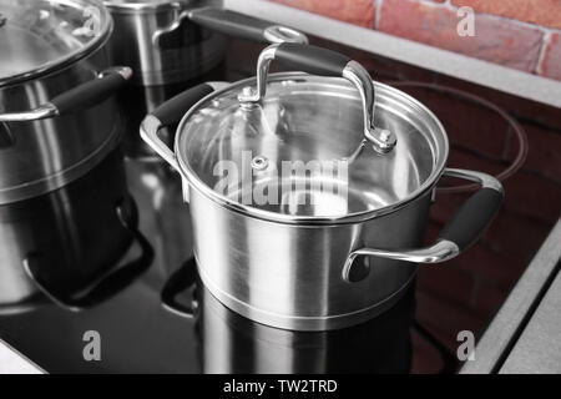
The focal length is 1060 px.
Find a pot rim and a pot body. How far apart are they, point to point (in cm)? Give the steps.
Pot rim: at (311, 220), depth ≈ 74.3 cm
Pot body: at (302, 264), depth ≈ 77.0 cm
Gap in the image plane ≈ 3.4 cm
Depth gap = 77.0 - 74.3 = 2.7 cm
Straight-line distance = √(gap in the image plane² + depth gap²) = √(3.4² + 2.7²) = 4.3 cm
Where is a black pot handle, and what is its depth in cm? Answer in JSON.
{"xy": [451, 230], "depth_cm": 76.7}
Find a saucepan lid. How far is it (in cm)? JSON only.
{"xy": [312, 141], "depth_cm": 92.2}
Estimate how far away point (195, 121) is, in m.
0.857
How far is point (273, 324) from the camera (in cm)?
82.3
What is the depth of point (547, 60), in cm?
109.7
